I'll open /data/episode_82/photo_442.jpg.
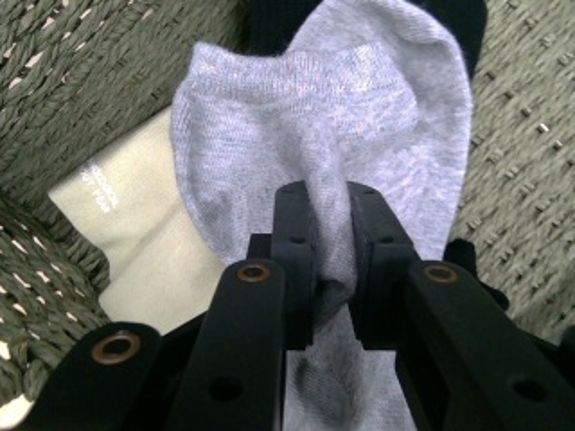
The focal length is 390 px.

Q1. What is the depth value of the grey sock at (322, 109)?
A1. Approximately 11.3 centimeters

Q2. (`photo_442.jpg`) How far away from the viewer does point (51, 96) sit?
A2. Approximately 16.6 centimeters

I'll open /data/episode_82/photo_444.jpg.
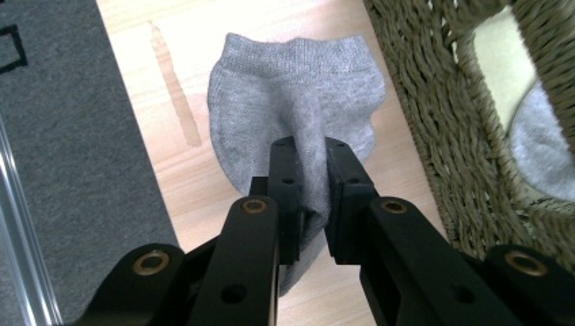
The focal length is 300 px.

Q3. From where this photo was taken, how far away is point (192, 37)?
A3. Approximately 19.7 centimeters

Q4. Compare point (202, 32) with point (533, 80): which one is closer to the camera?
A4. Point (533, 80)

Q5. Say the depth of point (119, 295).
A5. Approximately 5.2 centimeters

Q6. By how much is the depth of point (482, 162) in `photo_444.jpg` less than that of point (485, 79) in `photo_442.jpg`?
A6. 2.3 centimeters

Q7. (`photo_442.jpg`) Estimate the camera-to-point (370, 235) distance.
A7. Approximately 8.5 centimeters

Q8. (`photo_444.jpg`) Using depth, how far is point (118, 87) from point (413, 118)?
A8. Approximately 87.3 centimeters

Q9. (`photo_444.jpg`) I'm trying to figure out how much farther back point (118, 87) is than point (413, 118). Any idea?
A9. Approximately 64.3 centimeters

